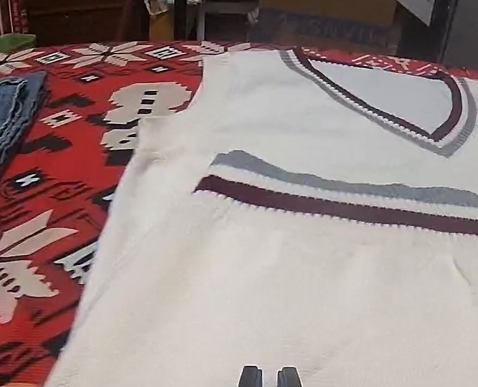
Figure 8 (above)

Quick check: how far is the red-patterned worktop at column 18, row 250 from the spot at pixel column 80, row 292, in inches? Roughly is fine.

2

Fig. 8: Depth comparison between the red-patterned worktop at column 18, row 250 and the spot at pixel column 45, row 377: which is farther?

red-patterned worktop at column 18, row 250

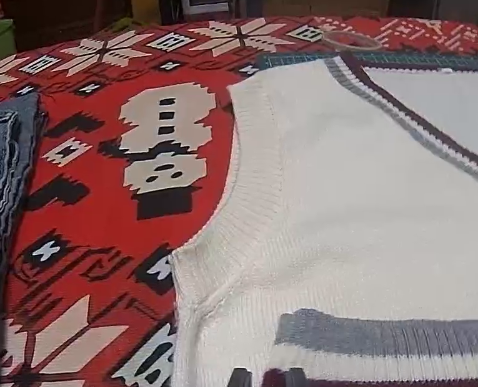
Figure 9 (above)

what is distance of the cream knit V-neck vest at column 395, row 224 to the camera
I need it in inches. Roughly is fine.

9

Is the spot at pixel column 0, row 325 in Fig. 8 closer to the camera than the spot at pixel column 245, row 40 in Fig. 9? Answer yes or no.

Yes

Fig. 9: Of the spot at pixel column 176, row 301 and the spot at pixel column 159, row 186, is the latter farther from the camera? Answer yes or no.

Yes

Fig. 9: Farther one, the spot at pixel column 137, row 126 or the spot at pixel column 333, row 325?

spot at pixel column 137, row 126

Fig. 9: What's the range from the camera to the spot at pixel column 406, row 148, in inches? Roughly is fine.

11

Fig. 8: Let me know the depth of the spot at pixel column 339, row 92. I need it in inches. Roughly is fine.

16

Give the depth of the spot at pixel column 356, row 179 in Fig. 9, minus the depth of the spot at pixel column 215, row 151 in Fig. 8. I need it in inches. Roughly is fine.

-2

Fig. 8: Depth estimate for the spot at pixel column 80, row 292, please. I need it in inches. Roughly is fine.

8

